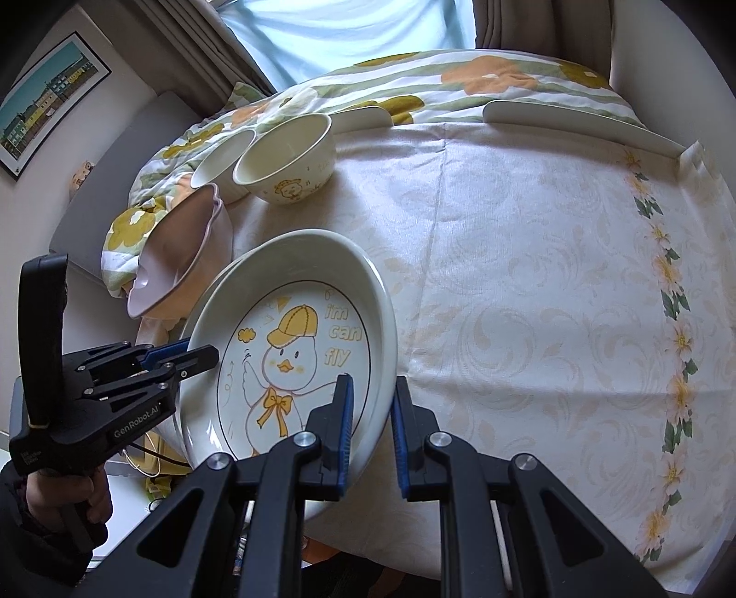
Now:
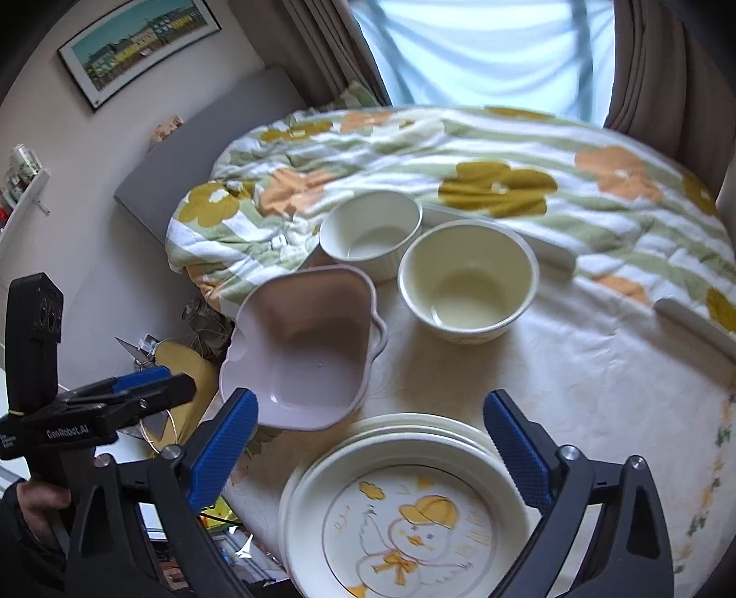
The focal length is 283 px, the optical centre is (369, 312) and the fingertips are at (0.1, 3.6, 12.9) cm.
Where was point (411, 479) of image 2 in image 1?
[272, 305]
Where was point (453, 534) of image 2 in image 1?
[317, 341]
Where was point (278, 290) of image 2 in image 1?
[167, 229]
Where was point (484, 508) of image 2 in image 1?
[342, 297]
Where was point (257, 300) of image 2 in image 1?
[153, 242]
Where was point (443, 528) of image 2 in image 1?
[306, 338]
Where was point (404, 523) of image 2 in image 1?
[273, 351]
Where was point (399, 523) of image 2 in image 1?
[269, 353]
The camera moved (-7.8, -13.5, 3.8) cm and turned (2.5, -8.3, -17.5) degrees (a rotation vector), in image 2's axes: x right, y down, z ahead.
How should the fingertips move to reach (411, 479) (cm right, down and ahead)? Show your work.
Same point in image 1: (272, 305)
Lens distortion: too large to triangulate
Estimated depth ≈ 17.5 cm
Right of the camera ≈ 3.0 cm
Down from the camera ≈ 11.9 cm
From the fingertips = (right, down, depth) - fingertips = (3.0, 11.9, 17.5) - (0.1, 3.6, 12.9) = (2.9, 8.3, 4.6) cm
Would closing now pinch that exact spot? no
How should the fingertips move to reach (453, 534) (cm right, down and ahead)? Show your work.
Same point in image 1: (317, 341)
Lens distortion: too large to triangulate
Estimated depth ≈ 14.5 cm
Right of the camera ≈ 5.8 cm
Down from the camera ≈ 15.4 cm
From the fingertips = (right, down, depth) - fingertips = (5.8, 15.4, 14.5) - (0.1, 3.6, 12.9) = (5.7, 11.8, 1.6) cm
Would closing now pinch that exact spot? no
